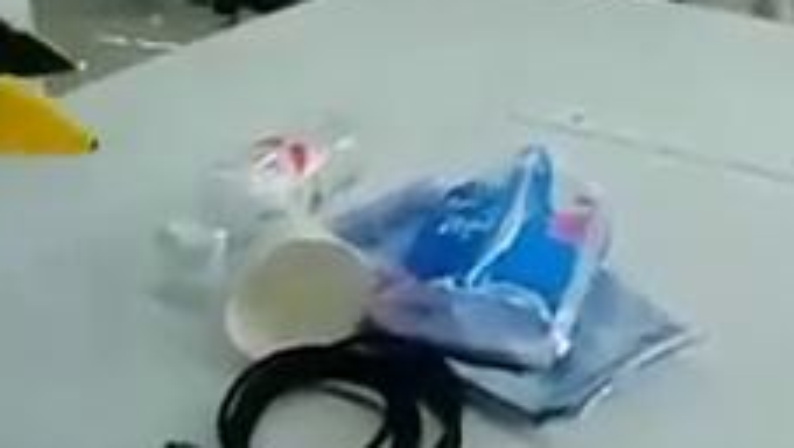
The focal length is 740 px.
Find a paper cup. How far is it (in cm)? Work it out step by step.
Location: (306, 281)
Endpoints: (224, 304), (367, 273)
Size in pixels = sqrt((367 - 224)^2 + (304 - 273)^2) = 146 px
Physical size ≈ 7.4 cm
Depth = focal length * physical size / size in pixels = 740 * 7.4 / 146 = 37.5 cm
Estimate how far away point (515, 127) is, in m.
0.65
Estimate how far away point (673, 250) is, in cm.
46.8
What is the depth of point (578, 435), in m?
0.32
